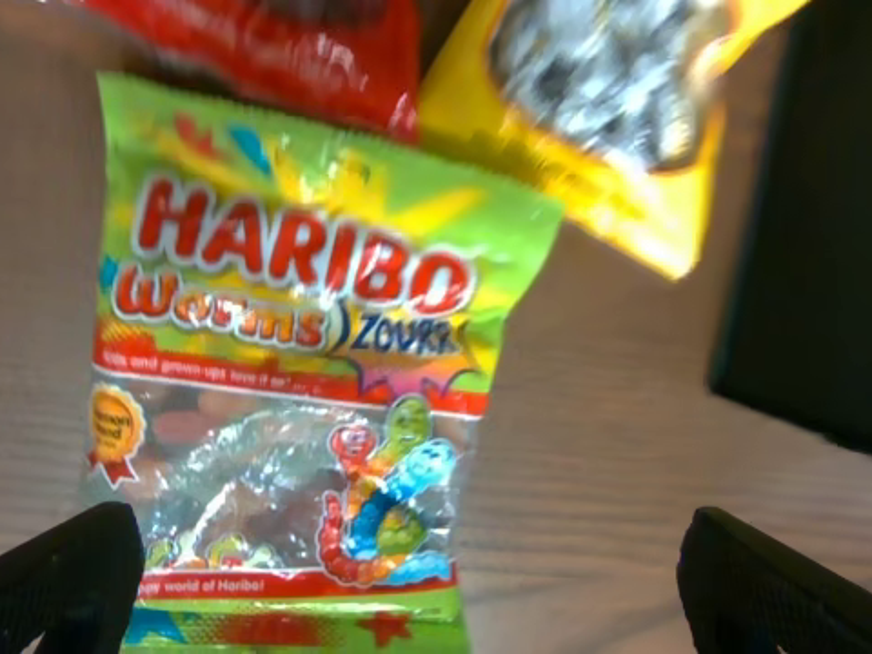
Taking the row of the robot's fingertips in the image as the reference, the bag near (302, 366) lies above it.
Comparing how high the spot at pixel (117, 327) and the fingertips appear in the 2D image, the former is higher.
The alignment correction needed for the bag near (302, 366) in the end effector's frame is 3.3 cm to the left and 2.3 cm down.
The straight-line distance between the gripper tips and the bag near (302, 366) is 10.4 cm.
